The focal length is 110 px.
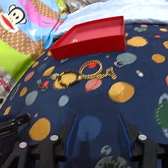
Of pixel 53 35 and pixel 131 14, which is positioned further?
pixel 53 35

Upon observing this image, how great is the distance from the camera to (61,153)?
6.6 centimetres

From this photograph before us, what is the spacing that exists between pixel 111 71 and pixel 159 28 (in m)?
0.324

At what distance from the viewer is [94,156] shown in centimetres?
12.9

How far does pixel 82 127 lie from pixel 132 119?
0.265 ft

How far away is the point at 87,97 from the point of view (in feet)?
0.684

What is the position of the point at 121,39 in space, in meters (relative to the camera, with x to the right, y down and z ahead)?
(0.093, -0.113, 0.248)

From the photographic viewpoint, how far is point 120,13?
0.488m

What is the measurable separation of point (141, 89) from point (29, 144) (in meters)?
0.244

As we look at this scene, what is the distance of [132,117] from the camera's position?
149mm

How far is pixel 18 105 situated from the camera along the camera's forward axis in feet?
0.924

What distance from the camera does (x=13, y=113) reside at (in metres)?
0.267

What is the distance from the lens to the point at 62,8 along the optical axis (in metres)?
0.905

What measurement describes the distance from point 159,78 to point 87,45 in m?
0.204

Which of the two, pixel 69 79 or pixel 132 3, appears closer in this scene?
pixel 69 79

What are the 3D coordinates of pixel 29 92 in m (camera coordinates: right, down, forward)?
(-0.165, 0.024, 0.299)

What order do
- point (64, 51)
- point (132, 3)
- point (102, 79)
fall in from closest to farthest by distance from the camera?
point (102, 79)
point (64, 51)
point (132, 3)
